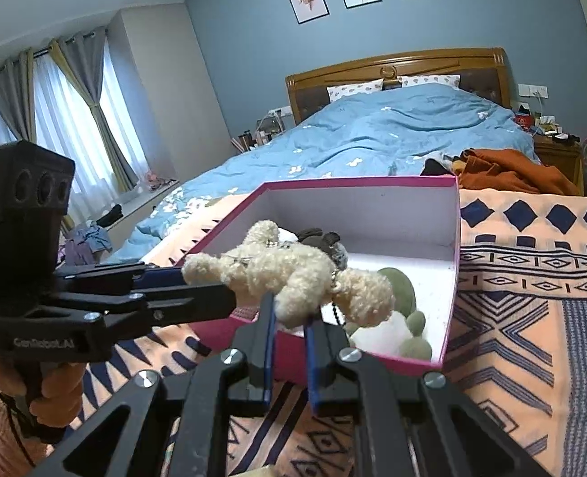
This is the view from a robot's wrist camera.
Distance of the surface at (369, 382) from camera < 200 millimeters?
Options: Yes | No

Yes

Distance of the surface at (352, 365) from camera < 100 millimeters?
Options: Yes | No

Yes

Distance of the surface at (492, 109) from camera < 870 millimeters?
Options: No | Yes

No

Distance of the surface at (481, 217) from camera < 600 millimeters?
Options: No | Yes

Yes

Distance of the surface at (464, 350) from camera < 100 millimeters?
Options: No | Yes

No

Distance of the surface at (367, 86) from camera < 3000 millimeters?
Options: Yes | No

Yes

